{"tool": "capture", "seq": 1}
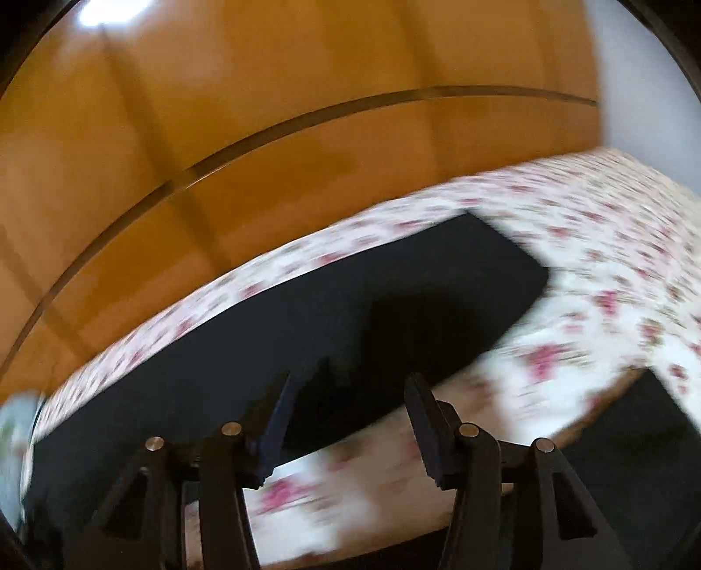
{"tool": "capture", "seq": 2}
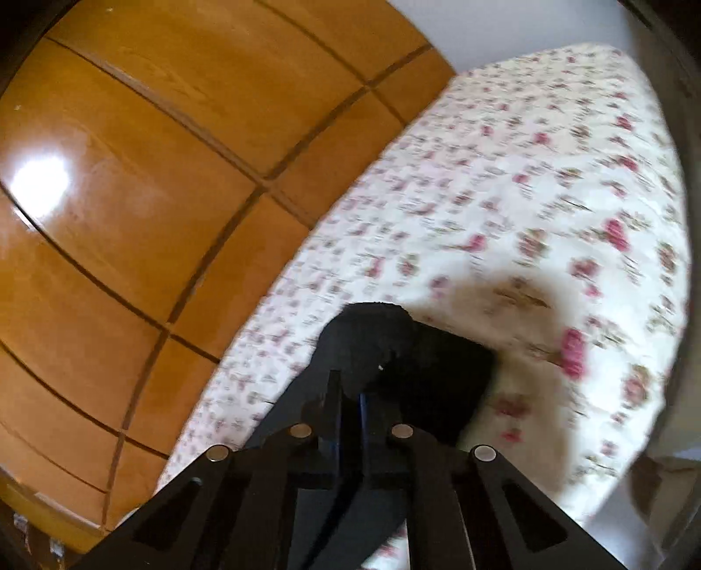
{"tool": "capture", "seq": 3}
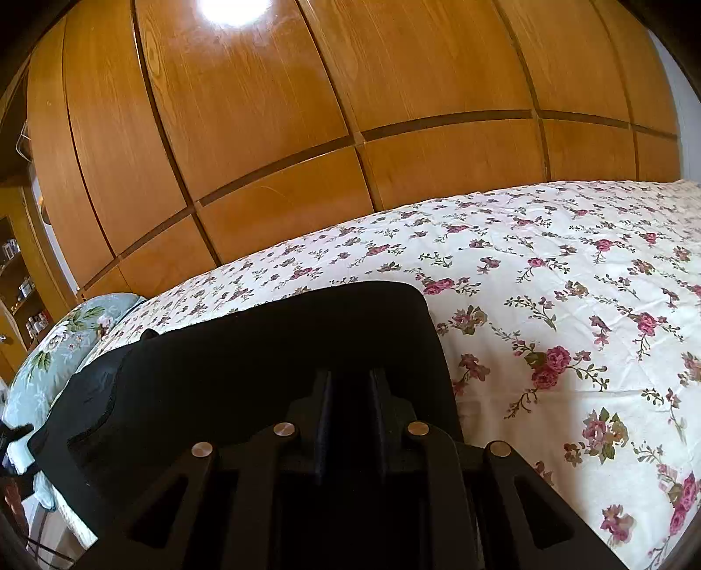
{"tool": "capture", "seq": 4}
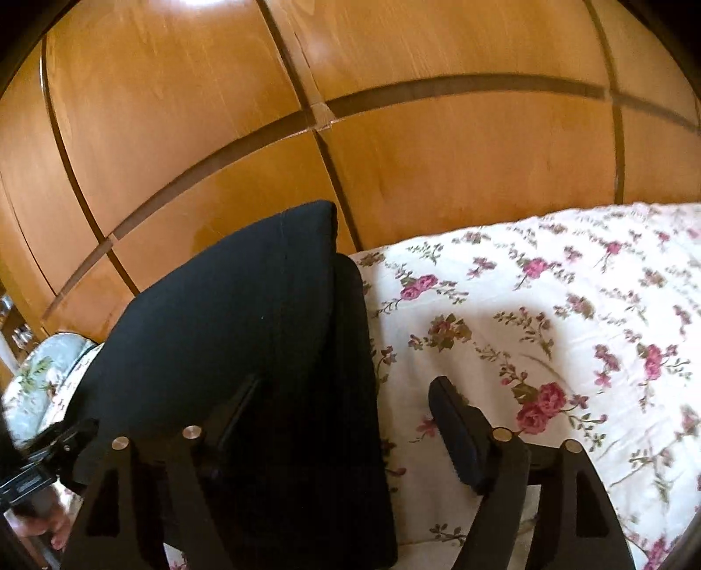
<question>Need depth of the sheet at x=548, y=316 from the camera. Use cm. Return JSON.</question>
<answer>{"value_cm": 14.4}</answer>
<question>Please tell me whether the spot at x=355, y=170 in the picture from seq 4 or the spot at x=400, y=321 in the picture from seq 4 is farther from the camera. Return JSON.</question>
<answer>{"value": "spot at x=355, y=170 in the picture from seq 4"}</answer>
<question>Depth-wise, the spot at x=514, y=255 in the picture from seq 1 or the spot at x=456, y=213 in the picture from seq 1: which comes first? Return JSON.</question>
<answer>{"value": "spot at x=514, y=255 in the picture from seq 1"}</answer>
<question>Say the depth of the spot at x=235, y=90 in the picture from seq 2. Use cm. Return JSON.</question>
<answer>{"value_cm": 42.1}</answer>
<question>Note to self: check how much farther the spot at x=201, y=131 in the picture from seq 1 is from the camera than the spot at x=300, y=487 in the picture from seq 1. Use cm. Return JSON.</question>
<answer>{"value_cm": 11.1}</answer>
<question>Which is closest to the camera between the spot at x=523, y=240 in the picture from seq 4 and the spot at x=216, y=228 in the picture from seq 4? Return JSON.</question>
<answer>{"value": "spot at x=523, y=240 in the picture from seq 4"}</answer>
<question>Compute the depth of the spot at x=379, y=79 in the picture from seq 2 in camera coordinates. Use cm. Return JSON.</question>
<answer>{"value_cm": 54.0}</answer>
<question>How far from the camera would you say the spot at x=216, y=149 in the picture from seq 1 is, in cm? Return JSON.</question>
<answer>{"value_cm": 26.7}</answer>
